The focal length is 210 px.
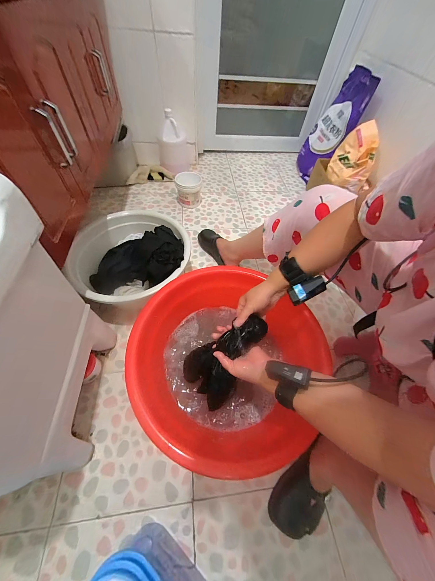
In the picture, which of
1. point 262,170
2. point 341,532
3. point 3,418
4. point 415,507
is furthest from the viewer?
point 262,170

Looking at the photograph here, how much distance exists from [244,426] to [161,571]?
277 mm

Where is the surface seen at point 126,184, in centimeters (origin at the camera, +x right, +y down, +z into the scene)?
(-48.6, -56.7, 110.0)

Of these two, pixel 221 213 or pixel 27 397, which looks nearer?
pixel 27 397

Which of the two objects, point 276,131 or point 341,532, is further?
point 276,131

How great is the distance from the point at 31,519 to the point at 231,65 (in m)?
1.733

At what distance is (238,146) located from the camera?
4.292 feet

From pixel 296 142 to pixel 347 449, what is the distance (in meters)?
1.589

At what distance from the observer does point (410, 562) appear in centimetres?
21.5

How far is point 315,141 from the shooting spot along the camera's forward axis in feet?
3.634

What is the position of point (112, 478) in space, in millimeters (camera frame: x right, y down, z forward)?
(-249, 447, 488)

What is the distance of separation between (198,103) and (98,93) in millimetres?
614

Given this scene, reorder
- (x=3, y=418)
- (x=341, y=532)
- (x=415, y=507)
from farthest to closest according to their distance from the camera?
(x=341, y=532)
(x=3, y=418)
(x=415, y=507)

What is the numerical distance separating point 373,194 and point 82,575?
885 millimetres

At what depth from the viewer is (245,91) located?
1.077 metres

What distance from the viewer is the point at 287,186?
3.854ft

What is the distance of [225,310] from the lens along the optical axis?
0.709 m

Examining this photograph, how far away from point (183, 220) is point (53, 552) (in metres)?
1.058

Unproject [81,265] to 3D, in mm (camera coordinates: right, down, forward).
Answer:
(-470, -87, 711)

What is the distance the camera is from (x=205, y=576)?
0.419 meters

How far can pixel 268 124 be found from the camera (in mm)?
1226

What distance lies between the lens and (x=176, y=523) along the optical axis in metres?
0.454

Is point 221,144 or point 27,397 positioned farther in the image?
point 221,144
